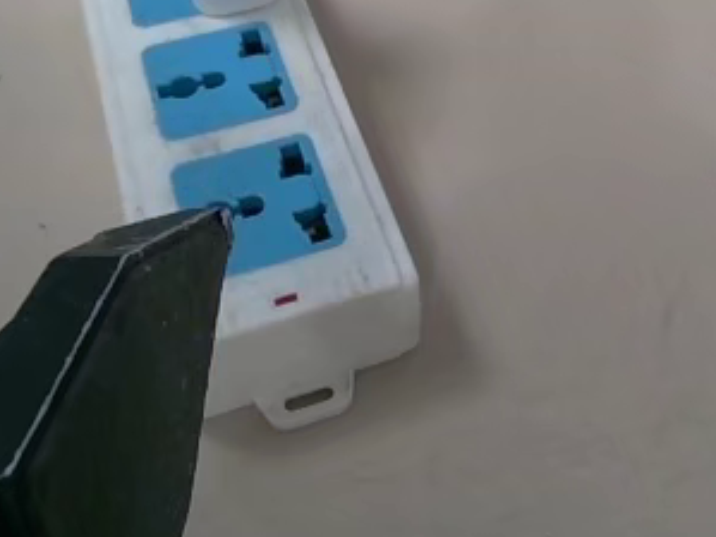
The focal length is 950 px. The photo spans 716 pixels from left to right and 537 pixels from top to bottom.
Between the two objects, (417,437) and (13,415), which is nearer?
(13,415)

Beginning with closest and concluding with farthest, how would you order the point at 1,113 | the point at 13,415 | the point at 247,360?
1. the point at 13,415
2. the point at 247,360
3. the point at 1,113

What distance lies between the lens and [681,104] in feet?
0.907

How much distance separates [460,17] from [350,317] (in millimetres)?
133

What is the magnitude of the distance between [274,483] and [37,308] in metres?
0.151

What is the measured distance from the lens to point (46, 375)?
68mm

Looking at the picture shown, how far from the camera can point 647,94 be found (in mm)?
278

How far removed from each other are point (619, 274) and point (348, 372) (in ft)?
0.252

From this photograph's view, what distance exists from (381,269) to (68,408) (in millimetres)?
138

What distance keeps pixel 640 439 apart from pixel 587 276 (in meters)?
0.045

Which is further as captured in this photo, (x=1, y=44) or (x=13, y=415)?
(x=1, y=44)

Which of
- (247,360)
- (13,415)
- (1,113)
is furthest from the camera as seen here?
(1,113)

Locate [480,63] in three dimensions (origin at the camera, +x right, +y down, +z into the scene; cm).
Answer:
(3.8, -6.3, 28.4)

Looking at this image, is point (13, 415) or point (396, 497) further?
point (396, 497)

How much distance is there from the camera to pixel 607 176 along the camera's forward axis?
0.261 m

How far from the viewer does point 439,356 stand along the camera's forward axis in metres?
0.232

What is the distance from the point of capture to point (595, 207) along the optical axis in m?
0.256

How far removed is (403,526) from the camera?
0.695ft

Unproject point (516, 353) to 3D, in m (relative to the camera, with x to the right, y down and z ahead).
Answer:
(0.039, 0.021, 0.233)

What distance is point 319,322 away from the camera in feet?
0.661

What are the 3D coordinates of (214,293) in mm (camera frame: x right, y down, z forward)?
(-15, 2, 102)

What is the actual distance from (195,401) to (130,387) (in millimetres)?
19

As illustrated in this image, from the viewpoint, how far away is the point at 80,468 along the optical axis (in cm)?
6.8
